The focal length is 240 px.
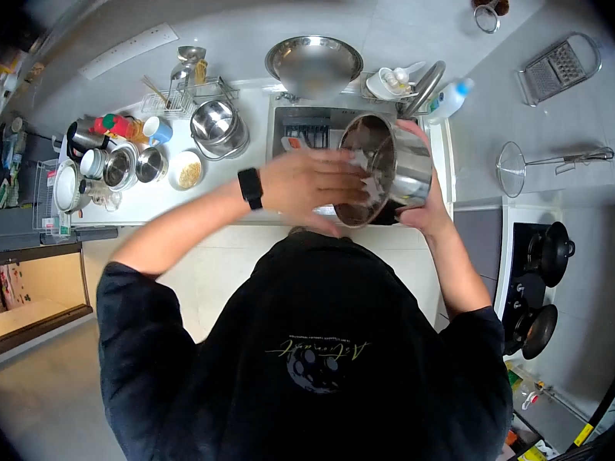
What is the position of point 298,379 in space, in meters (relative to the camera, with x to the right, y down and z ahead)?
(-0.008, 0.151, 0.205)

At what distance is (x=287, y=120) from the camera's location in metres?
0.856

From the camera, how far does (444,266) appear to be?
0.329m

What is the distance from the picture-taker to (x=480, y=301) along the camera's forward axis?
0.312 metres

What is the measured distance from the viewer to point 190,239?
29.8 centimetres

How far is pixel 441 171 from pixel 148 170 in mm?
1117

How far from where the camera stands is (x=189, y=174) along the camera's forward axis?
0.750 m

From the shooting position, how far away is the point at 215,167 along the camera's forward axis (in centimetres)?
78.2

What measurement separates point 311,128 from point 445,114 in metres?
0.549

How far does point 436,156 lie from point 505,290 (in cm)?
70.9

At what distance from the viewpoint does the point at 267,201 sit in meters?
0.316

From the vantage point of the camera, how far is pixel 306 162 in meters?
0.296

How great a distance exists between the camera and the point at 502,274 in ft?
2.664

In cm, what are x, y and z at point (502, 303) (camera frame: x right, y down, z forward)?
(92.6, 34.4, 79.5)

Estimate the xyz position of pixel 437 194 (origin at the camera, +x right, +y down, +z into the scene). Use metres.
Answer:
(0.168, -0.046, 0.270)

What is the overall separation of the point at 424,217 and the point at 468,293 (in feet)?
0.665
